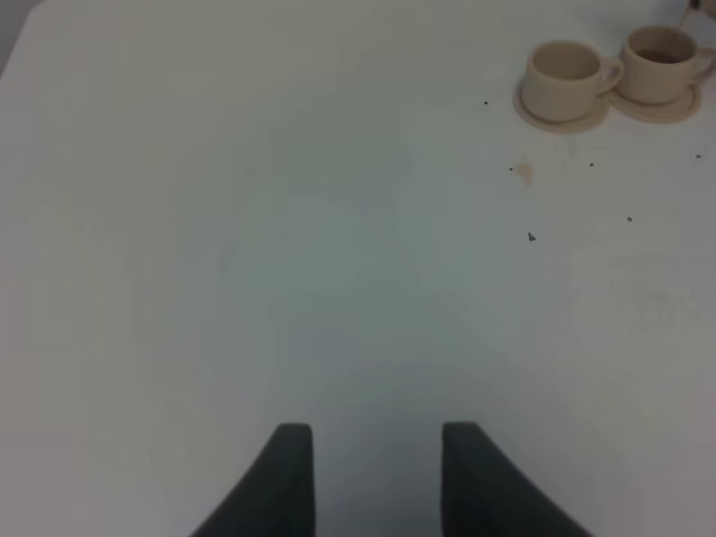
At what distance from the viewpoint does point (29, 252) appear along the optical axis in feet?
1.51

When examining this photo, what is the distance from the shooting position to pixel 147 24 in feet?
2.00

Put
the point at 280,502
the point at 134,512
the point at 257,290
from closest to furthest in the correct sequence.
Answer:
the point at 280,502 → the point at 134,512 → the point at 257,290

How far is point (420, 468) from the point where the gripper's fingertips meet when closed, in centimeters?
24.6

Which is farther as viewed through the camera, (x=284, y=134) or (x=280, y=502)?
(x=284, y=134)

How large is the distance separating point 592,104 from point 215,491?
381mm

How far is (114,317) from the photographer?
1.390 ft

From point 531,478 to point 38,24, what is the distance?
57.0cm

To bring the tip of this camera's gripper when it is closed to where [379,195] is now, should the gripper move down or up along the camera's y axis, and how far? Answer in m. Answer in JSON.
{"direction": "up", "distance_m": 0.085}

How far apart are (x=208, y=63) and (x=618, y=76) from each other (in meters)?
0.33

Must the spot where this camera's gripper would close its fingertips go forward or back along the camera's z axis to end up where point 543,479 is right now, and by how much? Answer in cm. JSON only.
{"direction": "forward", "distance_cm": 22.7}

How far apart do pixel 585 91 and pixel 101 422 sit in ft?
1.27

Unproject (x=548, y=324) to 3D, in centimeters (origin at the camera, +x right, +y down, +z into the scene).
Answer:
(11.0, 3.1, 40.7)

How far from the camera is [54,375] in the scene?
1.314 ft

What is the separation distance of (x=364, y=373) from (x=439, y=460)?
0.216ft

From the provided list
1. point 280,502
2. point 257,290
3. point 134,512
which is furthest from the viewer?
point 257,290

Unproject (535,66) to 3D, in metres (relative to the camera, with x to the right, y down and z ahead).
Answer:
(0.127, -0.153, 0.507)

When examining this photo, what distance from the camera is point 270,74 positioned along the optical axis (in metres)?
0.56

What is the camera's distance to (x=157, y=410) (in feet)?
1.26

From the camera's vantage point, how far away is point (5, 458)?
37.2 cm

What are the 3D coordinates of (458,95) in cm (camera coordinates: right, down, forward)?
(7.4, -14.0, 53.8)

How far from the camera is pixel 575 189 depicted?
47.4 cm

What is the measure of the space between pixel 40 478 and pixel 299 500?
1.038ft

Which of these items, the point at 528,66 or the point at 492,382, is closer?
the point at 492,382

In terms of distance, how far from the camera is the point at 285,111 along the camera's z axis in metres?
0.54

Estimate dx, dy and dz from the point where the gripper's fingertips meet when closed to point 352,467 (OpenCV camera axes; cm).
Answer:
(-0.9, 7.2, 23.6)

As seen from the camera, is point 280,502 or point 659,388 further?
point 659,388
